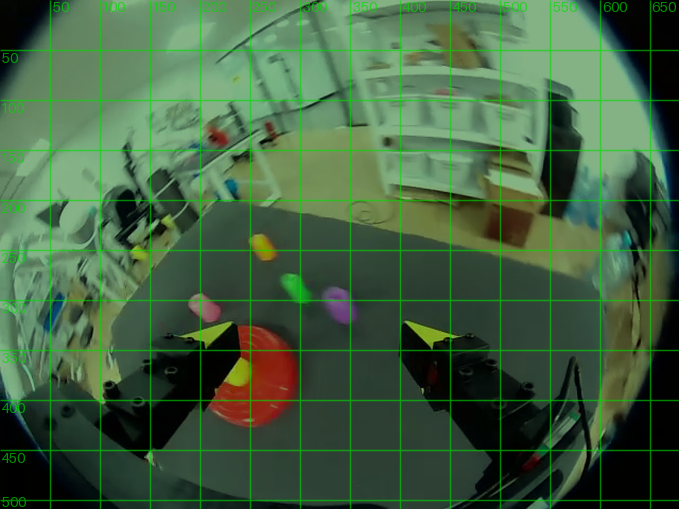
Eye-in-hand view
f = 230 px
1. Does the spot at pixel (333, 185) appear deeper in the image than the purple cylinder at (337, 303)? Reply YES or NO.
YES.
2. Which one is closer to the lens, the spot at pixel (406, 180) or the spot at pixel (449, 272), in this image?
The spot at pixel (449, 272).
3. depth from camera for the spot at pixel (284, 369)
28.2 cm.
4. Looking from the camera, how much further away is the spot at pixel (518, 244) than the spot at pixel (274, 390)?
81.2 cm.
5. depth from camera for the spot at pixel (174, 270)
57.3 cm.
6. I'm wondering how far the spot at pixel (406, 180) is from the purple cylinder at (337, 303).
154.2 cm.
